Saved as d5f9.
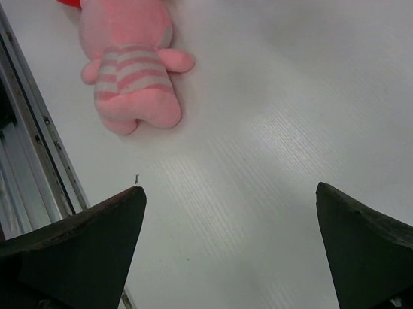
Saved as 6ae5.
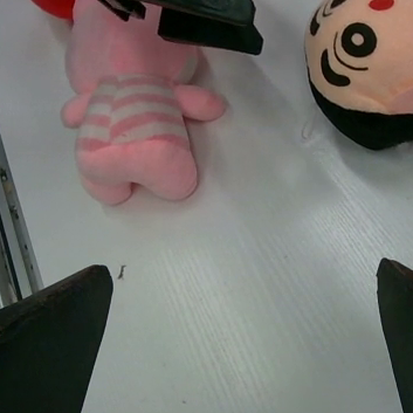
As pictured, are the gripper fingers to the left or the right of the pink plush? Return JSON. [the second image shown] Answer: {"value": "right"}
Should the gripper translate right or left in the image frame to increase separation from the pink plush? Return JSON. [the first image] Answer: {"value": "right"}
